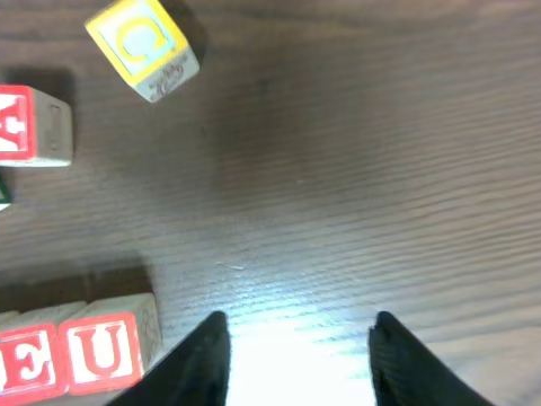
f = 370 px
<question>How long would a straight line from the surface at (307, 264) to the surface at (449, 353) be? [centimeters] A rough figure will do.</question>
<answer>9</answer>
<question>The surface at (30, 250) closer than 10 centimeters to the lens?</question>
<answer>No</answer>
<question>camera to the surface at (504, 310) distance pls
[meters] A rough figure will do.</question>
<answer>0.19</answer>
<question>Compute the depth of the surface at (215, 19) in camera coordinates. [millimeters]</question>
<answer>180</answer>
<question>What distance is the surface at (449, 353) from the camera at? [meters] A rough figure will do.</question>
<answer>0.19</answer>
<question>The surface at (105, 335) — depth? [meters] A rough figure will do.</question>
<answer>0.15</answer>
